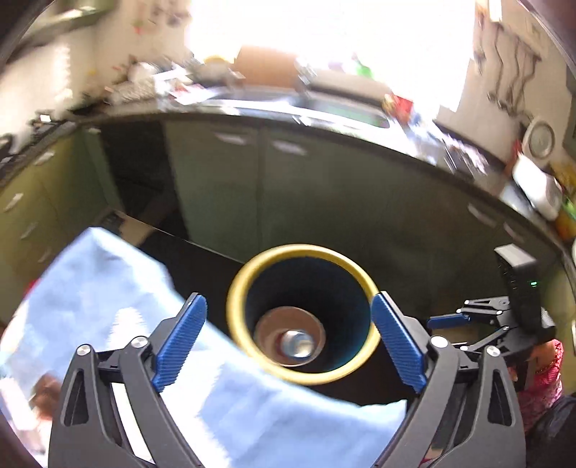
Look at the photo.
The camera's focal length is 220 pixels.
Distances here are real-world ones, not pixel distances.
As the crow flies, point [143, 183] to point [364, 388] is 139.8 cm.
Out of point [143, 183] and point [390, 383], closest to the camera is point [390, 383].
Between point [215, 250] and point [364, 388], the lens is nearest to point [364, 388].
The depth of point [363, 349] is 27.2 cm.
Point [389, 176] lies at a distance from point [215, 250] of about 88.8 cm.
